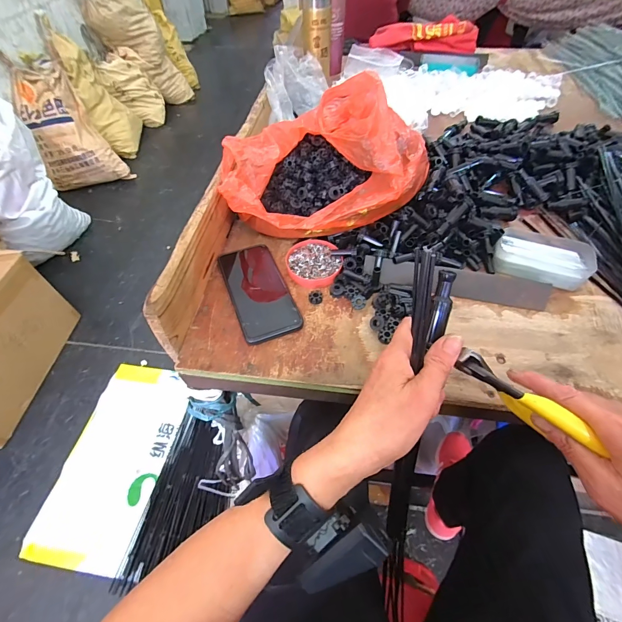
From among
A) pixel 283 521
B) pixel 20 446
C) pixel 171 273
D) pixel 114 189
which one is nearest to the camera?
pixel 283 521

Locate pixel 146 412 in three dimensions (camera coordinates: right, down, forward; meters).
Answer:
(-0.567, 0.351, 1.139)

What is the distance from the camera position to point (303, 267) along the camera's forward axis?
1.564 ft

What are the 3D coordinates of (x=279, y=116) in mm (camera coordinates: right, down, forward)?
(-67, -411, 697)

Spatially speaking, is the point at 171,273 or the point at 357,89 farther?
the point at 357,89

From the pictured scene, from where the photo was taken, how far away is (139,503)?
1.011 m

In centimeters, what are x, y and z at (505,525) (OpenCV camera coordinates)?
(24.1, 26.5, 40.8)

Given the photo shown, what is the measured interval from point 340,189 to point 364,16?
1776 mm

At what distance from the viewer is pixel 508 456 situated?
0.457 m

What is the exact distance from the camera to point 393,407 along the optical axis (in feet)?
0.768

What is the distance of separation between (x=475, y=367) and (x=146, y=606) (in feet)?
0.941

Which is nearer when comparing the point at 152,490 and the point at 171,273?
the point at 171,273

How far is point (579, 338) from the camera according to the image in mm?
412

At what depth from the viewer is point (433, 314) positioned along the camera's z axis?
26.2 cm

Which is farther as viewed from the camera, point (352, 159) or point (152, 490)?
point (152, 490)

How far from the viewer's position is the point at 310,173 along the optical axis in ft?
1.661

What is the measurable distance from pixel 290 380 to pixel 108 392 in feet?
3.667

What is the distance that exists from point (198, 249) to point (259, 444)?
36.6cm

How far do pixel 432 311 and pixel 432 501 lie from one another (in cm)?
68.9

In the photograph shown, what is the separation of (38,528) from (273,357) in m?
1.124

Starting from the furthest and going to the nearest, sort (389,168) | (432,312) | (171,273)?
(389,168)
(171,273)
(432,312)

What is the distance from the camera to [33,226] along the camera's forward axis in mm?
1424

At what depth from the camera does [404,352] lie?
0.256 m
